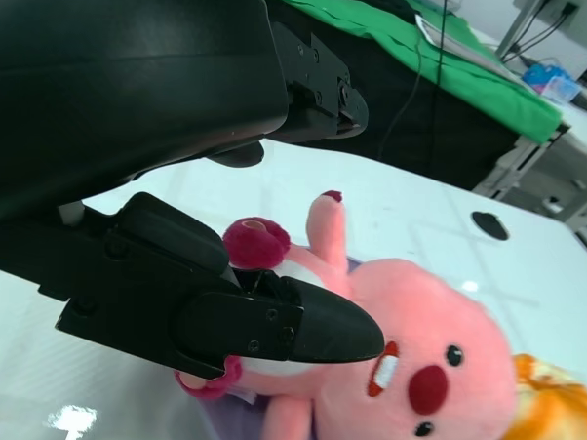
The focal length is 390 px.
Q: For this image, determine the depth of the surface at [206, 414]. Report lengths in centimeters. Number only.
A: 19.9
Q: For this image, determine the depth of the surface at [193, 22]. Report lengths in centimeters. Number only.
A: 6.5
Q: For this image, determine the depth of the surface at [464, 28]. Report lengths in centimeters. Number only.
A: 122.1
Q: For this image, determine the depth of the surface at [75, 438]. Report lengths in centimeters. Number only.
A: 19.5
